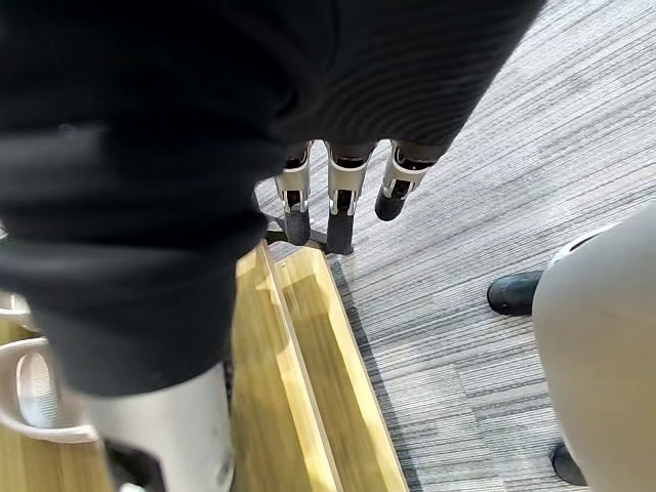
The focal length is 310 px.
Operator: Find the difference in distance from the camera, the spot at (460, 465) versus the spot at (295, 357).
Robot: Approx. 12.6 centimeters.
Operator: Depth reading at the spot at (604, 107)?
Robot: Approx. 45.9 centimeters.
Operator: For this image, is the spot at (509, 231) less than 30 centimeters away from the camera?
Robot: No.
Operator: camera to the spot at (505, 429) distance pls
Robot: Approx. 49.6 centimeters.
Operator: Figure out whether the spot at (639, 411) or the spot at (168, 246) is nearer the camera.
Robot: The spot at (168, 246).
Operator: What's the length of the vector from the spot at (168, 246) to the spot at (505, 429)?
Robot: Approx. 62.0 centimeters.
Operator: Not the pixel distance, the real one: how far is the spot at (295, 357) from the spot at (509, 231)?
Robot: Approx. 40.1 centimeters.
